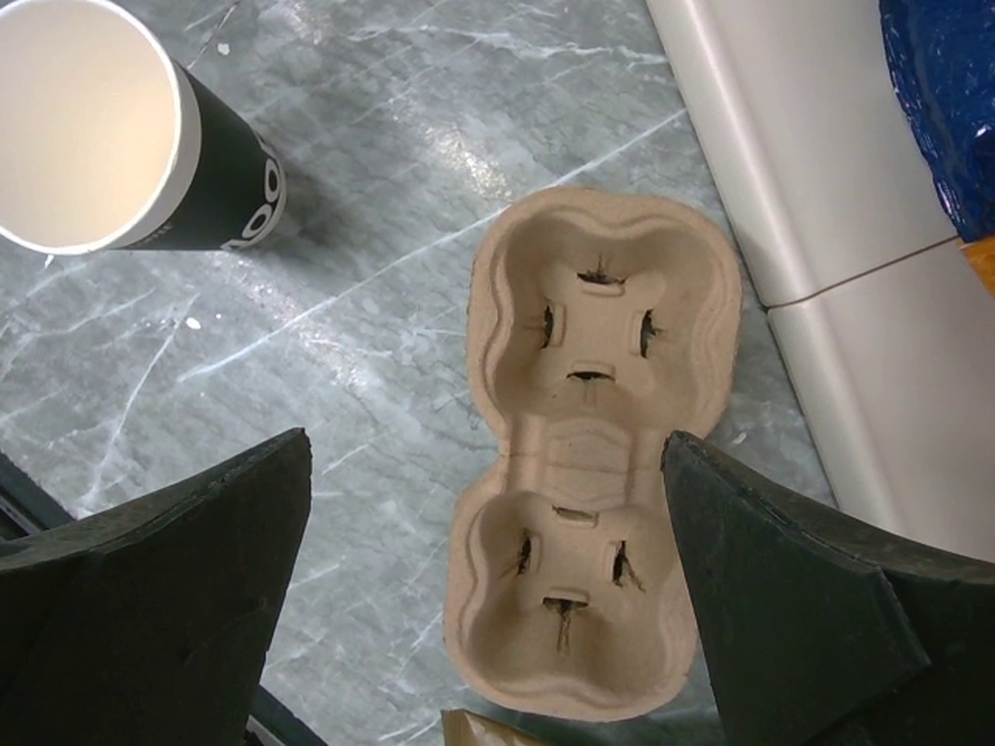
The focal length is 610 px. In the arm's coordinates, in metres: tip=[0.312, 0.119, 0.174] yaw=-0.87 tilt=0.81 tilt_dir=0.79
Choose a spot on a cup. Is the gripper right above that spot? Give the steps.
Cup: pixel (122, 156)
Going straight down, the gripper lands at: (523, 396)
Error right in the image ≈ -0.138 m
Error up in the image ≈ 0.090 m
Image right, in the arm's axes = (cos(yaw), sin(yaw)) = (cos(-0.87), sin(-0.87)) = (0.645, -0.764)
Image up, in the arm's axes = (-sin(yaw), cos(yaw)) = (0.764, 0.645)
Move = error right × image right + error up × image up = -0.138 × (0.645, -0.764) + 0.090 × (0.764, 0.645) = (-0.020, 0.163) m
Target = tip + move = (0.312, 0.119) + (-0.020, 0.163) = (0.292, 0.282) m
Distance to move = √((-0.020)² + 0.163²) = 0.164 m
Lined up (within 0.02 m)? 0.164 ≥ 0.02, so no
